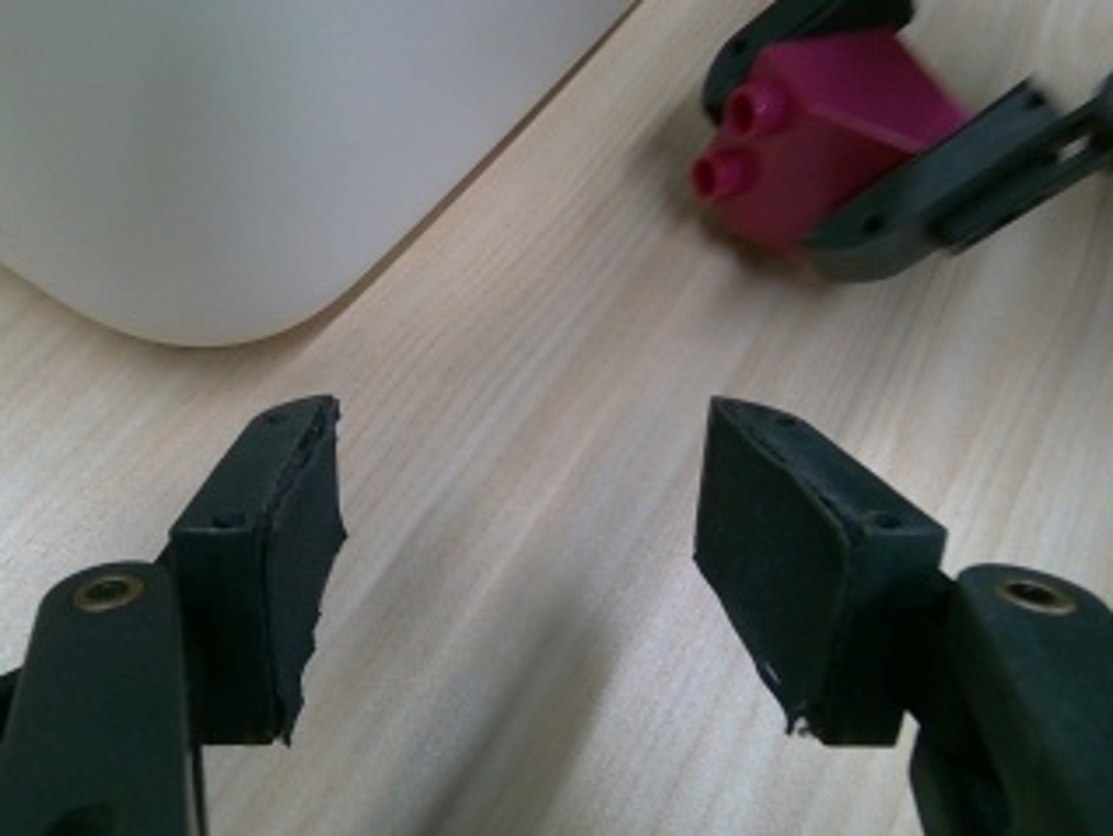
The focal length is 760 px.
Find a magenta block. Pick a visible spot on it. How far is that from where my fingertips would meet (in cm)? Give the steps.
Where the fingertips would meet: at (522, 470), depth ≈ 11.4 cm
Magenta block: at (838, 110), depth ≈ 13.1 cm
Ahead = object depth − fingertip depth = 13.1 − 11.4 = 1.7 cm
Right of the fingertips ≈ 5.6 cm
Down from the fingertips ≈ -6.1 cm
Total distance = √(ahead² + right² + down²) = √(1.7² + 5.6² + (-6.1)²) = 8.5 cm
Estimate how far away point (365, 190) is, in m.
0.116
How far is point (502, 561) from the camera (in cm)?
12.6
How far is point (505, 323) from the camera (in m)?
0.149
